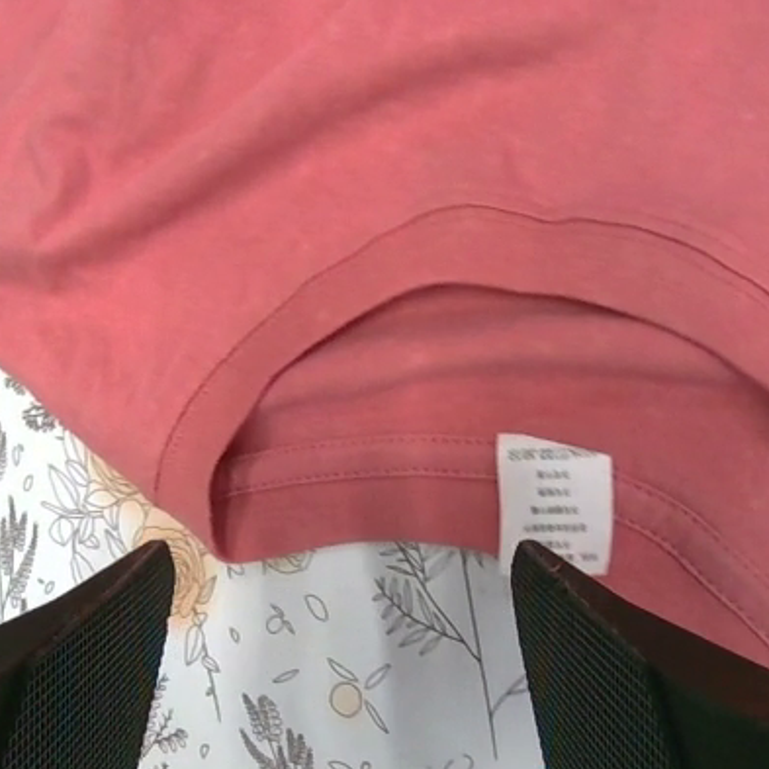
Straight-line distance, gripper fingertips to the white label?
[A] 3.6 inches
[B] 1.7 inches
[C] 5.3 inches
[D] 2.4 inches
[D]
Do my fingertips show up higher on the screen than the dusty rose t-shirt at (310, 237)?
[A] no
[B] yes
[A]
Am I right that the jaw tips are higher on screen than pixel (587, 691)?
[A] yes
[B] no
[A]
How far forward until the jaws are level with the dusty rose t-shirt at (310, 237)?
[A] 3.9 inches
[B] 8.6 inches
[A]
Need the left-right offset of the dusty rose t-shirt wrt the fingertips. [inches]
0.4 inches to the left
